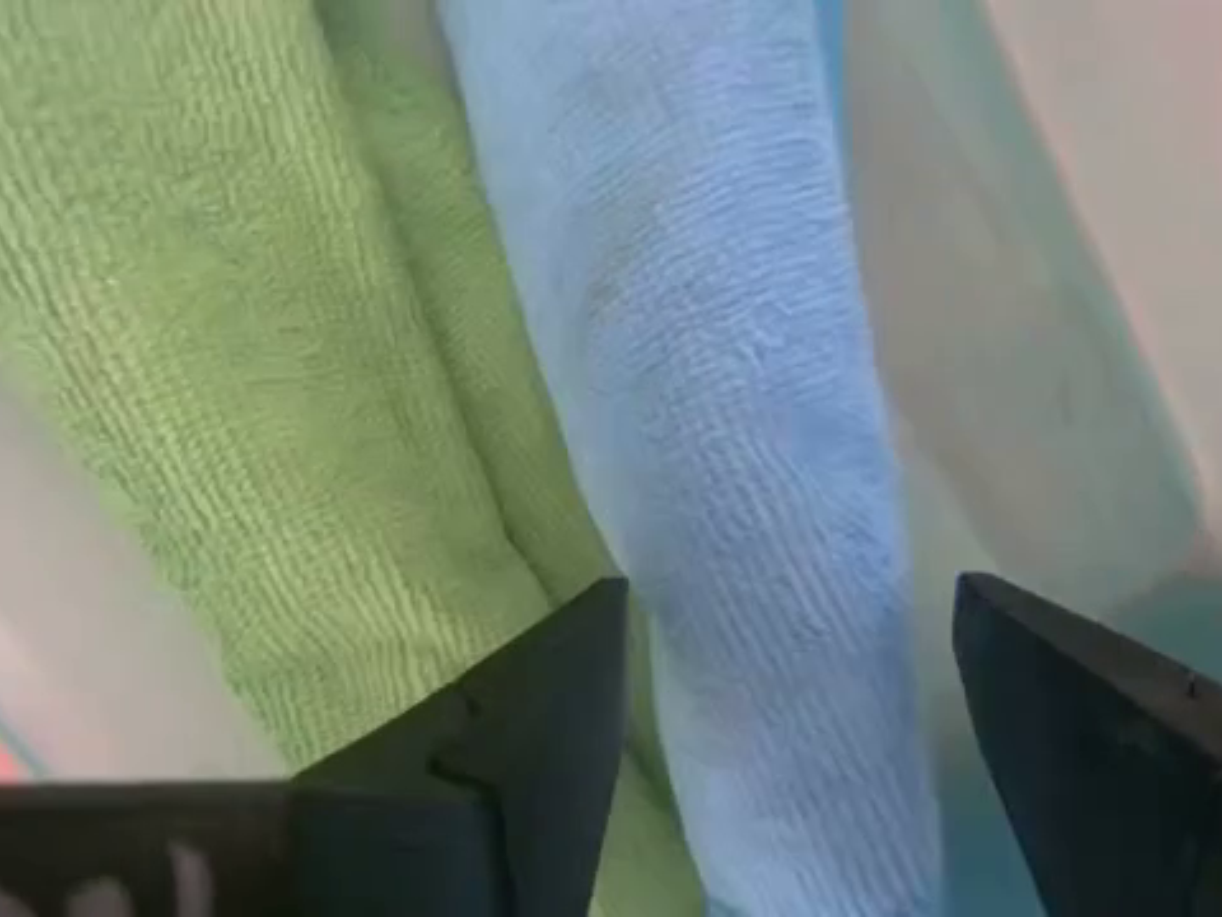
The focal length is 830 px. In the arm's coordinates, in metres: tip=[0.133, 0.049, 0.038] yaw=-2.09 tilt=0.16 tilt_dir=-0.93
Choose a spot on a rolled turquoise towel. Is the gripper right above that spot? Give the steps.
Rolled turquoise towel: pixel (714, 383)
Spot straight below the gripper: (783, 590)
Gap right in the image ≈ -0.010 m
Gap up in the image ≈ 0.028 m
Image right, in the arm's axes = (cos(yaw), sin(yaw)) = (cos(-2.09), sin(-2.09)) = (-0.496, -0.868)
Image up, in the arm's axes = (-sin(yaw), cos(yaw)) = (0.868, -0.496)
Move = gap right × image right + gap up × image up = -0.010 × (-0.496, -0.868) + 0.028 × (0.868, -0.496) = (0.029, -0.005) m
Target = tip + move = (0.133, 0.049) + (0.029, -0.005) = (0.162, 0.044) m
Distance to move = √(0.029² + (-0.005)²) = 0.029 m
Lined up (within 0.02 m)? 0.029 ≥ 0.02, so no
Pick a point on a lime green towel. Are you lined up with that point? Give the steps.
Lime green towel: pixel (176, 332)
Spot straight below the gripper: (783, 590)
Gap right in the image ≈ -0.087 m
Gap up in the image ≈ 0.035 m
Image right, in the arm's axes = (cos(yaw), sin(yaw)) = (cos(-2.09), sin(-2.09)) = (-0.496, -0.868)
Image up, in the arm's axes = (-sin(yaw), cos(yaw)) = (0.868, -0.496)
Move = gap right × image right + gap up × image up = -0.087 × (-0.496, -0.868) + 0.035 × (0.868, -0.496) = (0.074, 0.058) m
Target = tip + move = (0.133, 0.049) + (0.074, 0.058) = (0.207, 0.107) m
Distance to move = √(0.074² + 0.058²) = 0.094 m
Lined up (within 0.02 m)? 0.094 ≥ 0.02, so no
